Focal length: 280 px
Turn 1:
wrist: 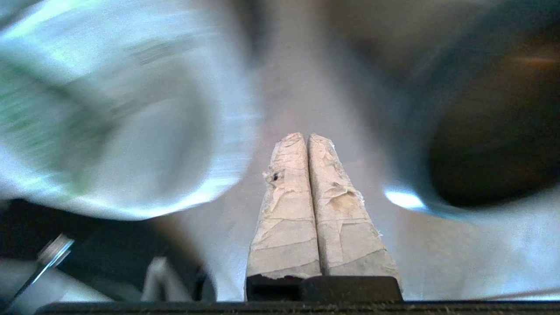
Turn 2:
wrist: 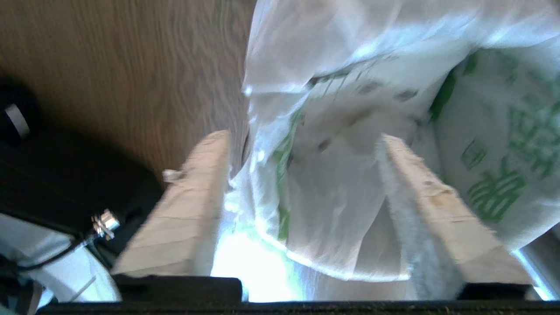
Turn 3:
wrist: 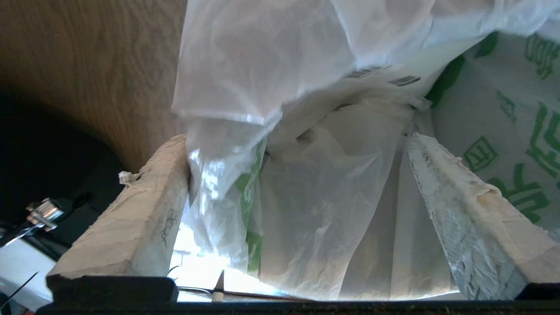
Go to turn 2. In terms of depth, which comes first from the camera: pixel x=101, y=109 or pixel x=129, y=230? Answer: Pixel x=129, y=230.
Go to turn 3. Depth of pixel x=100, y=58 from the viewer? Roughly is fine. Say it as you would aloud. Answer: Four hundred seven millimetres.
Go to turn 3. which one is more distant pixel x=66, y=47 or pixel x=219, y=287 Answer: Pixel x=219, y=287.
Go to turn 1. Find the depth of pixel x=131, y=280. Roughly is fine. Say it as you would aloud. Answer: Five hundred seventeen millimetres.
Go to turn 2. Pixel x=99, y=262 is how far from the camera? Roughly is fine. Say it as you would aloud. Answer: Three hundred eighty-nine millimetres.
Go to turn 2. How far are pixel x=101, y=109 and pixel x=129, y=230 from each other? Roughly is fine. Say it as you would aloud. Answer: Two hundred forty-one millimetres.
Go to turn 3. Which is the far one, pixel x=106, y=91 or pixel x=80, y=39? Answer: Pixel x=106, y=91.
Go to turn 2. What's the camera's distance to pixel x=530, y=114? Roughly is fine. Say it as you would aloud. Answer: One hundred ninety-two millimetres.
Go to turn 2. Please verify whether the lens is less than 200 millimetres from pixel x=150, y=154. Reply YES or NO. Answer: NO.
